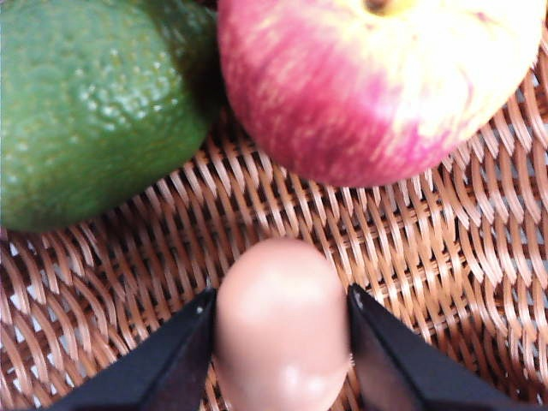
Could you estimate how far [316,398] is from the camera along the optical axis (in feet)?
0.358

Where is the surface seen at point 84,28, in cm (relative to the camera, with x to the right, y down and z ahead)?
(-4.3, -3.8, 8.3)

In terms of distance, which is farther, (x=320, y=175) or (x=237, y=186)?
(x=237, y=186)

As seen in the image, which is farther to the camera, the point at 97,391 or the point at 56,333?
the point at 56,333

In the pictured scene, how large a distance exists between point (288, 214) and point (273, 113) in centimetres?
6.7

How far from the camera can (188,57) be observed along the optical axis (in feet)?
0.313

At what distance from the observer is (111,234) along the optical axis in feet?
0.460

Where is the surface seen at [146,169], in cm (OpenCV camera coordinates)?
(-3.7, -0.9, 10.4)

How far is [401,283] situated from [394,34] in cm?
10.1

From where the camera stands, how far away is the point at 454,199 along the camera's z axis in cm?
14.1

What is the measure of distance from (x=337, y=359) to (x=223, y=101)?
3.23 inches

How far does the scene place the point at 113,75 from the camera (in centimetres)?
8.6

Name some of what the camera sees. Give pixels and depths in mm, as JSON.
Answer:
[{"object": "red-and-yellow streaked apple", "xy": [377, 86], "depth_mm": 69}, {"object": "bumpy dark green avocado-like fruit", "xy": [86, 103], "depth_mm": 86}, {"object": "smooth pale tan egg", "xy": [282, 329], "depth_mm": 107}]

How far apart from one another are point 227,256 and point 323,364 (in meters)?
0.052

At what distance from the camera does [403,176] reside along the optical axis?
0.089m

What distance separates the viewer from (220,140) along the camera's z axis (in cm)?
13.8

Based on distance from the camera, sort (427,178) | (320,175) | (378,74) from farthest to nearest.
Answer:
1. (427,178)
2. (320,175)
3. (378,74)

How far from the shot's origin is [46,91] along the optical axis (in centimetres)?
8.3
